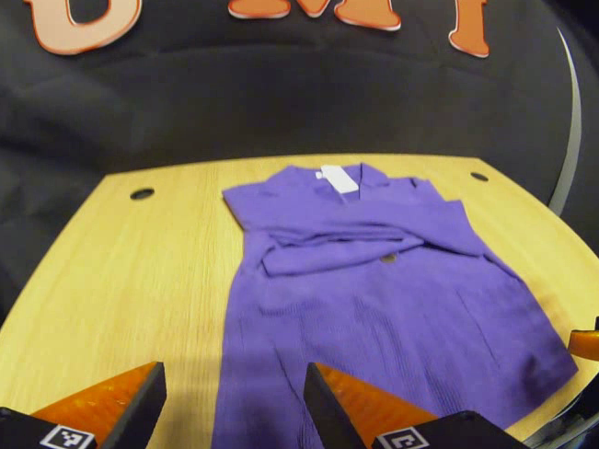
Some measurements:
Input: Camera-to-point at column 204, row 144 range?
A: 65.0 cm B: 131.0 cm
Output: A: 65.0 cm
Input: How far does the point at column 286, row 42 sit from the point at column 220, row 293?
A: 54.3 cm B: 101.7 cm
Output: A: 54.3 cm
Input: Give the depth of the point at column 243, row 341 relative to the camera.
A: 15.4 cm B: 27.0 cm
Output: B: 27.0 cm
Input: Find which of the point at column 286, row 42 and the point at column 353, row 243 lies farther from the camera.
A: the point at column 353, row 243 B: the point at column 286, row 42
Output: B: the point at column 286, row 42
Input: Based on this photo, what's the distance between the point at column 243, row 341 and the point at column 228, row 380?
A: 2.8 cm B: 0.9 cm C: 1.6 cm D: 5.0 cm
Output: D: 5.0 cm
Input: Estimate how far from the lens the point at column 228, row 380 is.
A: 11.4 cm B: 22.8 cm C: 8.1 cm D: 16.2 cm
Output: B: 22.8 cm
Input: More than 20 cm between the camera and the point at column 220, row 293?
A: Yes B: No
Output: A: Yes
